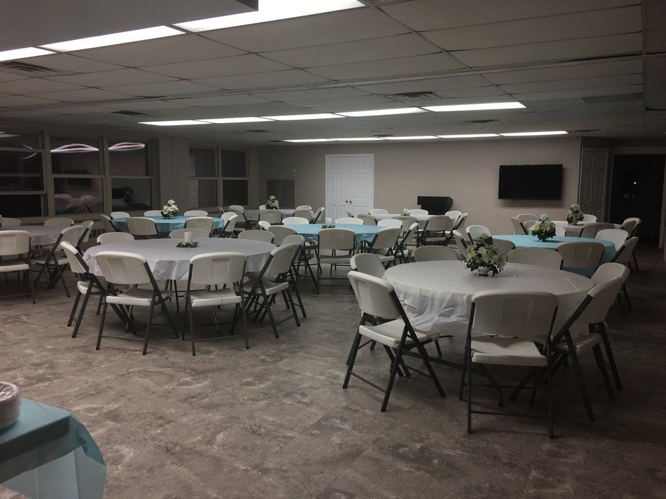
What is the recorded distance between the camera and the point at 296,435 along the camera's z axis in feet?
9.66

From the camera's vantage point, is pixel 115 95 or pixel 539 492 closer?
pixel 539 492

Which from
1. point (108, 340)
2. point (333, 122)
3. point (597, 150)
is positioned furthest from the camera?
point (597, 150)

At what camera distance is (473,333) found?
347 centimetres

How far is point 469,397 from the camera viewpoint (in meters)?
3.03

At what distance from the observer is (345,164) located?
14141mm

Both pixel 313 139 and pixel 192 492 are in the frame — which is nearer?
pixel 192 492

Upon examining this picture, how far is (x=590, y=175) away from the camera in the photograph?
38.1ft

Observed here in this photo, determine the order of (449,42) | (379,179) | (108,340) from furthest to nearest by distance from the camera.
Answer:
(379,179) → (108,340) → (449,42)

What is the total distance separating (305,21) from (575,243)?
3764 mm

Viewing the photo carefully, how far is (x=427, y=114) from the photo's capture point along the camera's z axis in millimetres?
7461

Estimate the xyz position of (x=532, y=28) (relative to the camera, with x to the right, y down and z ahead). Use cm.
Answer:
(127, -140, 329)

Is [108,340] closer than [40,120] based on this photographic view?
Yes

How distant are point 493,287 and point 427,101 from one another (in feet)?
11.3

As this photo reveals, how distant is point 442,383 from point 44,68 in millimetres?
4281

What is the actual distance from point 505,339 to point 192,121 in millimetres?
7059

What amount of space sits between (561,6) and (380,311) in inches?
80.4

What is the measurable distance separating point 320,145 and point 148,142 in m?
4.69

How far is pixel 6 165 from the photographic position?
927cm

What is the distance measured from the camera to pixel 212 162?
44.9 ft

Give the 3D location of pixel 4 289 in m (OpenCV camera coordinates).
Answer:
(-4.22, 0.52, 6.66)

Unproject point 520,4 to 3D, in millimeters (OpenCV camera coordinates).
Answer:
(1037, -1353, 2861)

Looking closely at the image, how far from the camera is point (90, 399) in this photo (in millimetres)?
3396
